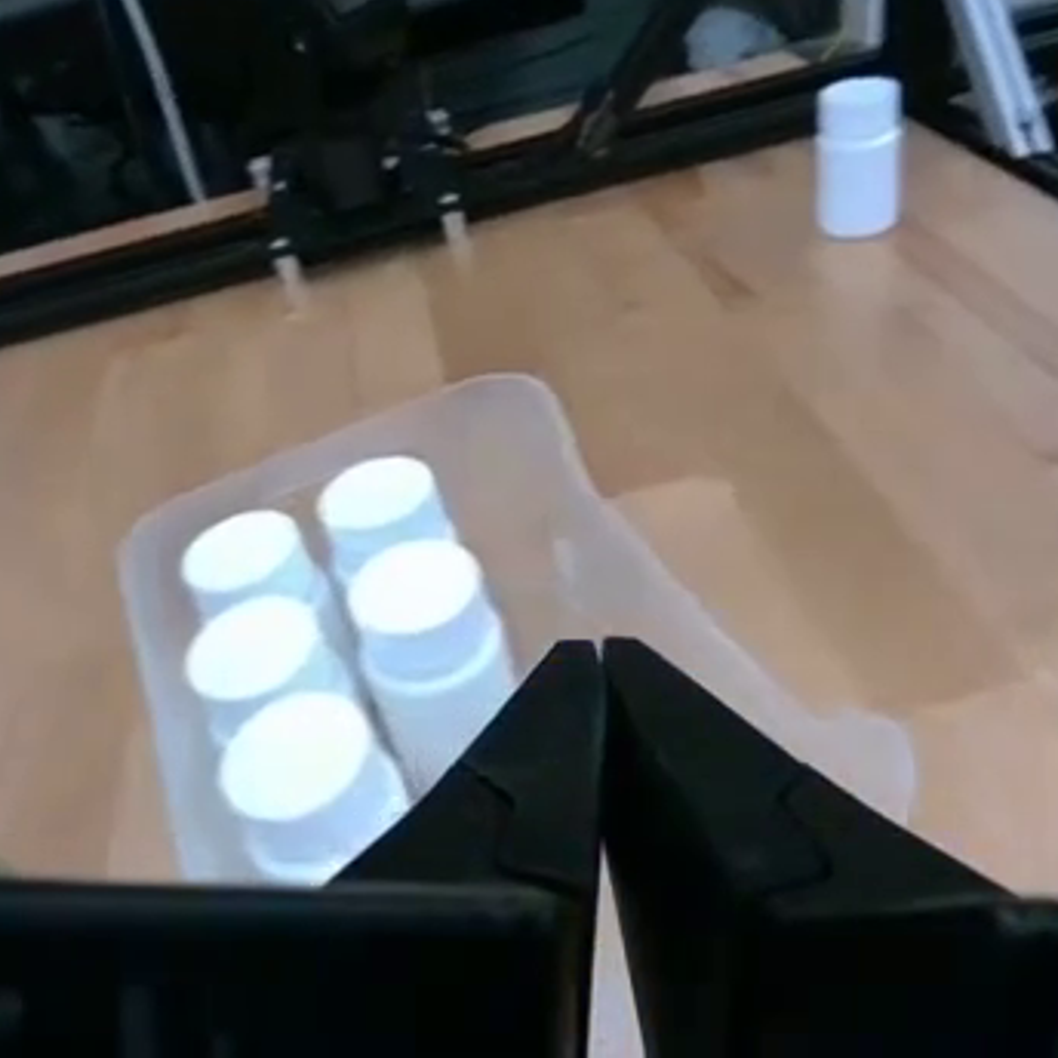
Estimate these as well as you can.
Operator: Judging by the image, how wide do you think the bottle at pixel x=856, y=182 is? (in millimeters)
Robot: 39
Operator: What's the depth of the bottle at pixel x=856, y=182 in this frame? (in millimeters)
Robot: 506
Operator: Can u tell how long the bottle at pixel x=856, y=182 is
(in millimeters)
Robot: 78
